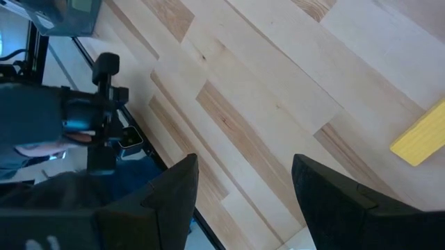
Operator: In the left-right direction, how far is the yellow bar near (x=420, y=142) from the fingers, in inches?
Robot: right 6.1 in
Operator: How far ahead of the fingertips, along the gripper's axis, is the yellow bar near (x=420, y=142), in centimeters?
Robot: 7.7 cm
